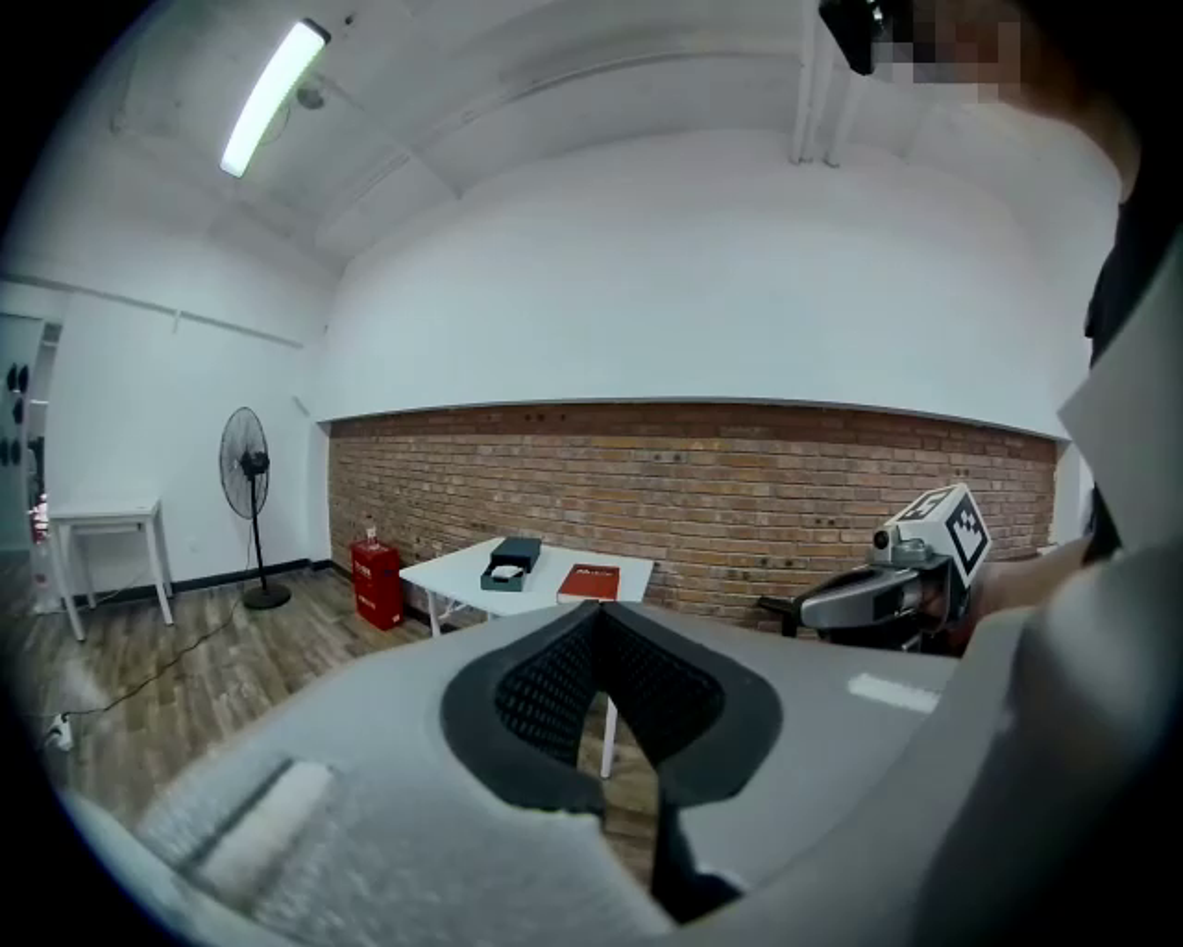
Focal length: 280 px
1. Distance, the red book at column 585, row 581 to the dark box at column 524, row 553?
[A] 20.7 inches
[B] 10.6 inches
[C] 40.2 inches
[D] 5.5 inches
B
